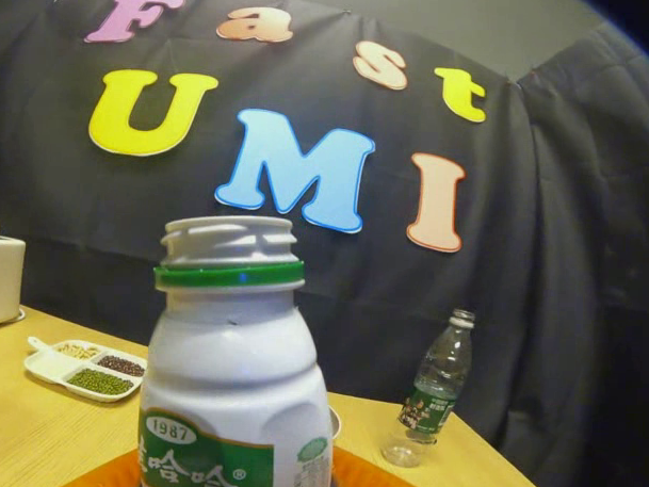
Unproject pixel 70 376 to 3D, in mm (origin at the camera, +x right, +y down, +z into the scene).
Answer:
(-312, 181, 319)

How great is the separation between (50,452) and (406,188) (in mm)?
914

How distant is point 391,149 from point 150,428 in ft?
3.03

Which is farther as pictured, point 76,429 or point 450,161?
point 450,161

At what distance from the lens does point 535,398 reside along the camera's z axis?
67.7cm

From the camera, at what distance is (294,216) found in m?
0.81

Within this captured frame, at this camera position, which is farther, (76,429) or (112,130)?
(112,130)

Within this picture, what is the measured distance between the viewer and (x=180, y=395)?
6.8 centimetres

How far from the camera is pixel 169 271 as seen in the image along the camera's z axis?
0.08 metres

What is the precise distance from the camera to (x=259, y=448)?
0.217 ft

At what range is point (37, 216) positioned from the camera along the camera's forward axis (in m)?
0.67

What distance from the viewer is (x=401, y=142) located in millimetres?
908

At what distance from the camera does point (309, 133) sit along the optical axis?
849 millimetres

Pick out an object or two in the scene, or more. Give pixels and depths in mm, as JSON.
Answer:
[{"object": "uncapped bottle", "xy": [233, 422], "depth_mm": 66}]

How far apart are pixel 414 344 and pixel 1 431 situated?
83.7 centimetres

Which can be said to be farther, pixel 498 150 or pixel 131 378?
pixel 498 150

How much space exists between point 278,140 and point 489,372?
0.84m

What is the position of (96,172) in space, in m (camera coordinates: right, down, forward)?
(-0.544, -0.234, 0.725)
